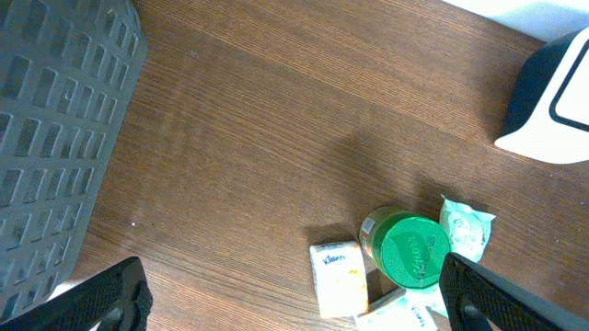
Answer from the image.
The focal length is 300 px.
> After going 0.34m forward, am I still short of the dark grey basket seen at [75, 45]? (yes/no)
no
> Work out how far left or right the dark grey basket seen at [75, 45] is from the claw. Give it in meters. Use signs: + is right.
-0.164
